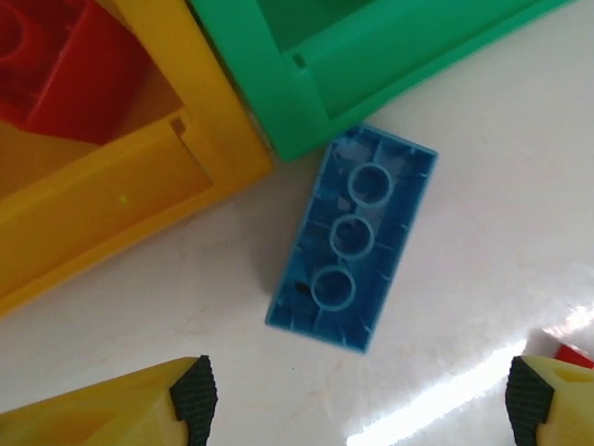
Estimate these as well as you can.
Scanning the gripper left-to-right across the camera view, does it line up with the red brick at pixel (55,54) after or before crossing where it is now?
Before.

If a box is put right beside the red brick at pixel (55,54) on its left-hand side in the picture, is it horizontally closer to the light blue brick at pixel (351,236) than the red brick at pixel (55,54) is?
No.

